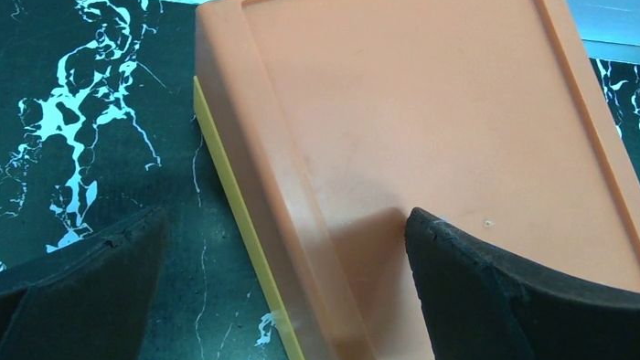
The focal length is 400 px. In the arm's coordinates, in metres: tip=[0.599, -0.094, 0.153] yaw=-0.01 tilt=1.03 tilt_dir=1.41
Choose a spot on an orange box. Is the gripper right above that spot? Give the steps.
Orange box: at (399, 94)
Spot straight below the gripper: (284, 214)
Offset right in the picture ≈ 0.043 m
Offset up in the picture ≈ 0.046 m
Picture right, in the arm's axes = (cos(yaw), sin(yaw)) = (cos(-0.01), sin(-0.01)) = (1.000, -0.010)
Picture up, in the arm's axes = (-sin(yaw), cos(yaw)) = (0.010, 1.000)
Move = offset right × picture right + offset up × picture up = 0.043 × (1.000, -0.010) + 0.046 × (0.010, 1.000) = (0.043, 0.046) m
New position = tip + move = (0.599, -0.094) + (0.043, 0.046) = (0.642, -0.048) m
Distance to move = √(0.043² + 0.046²) = 0.063 m
Lined up (within 0.02 m)? 0.063 ≥ 0.02, so no
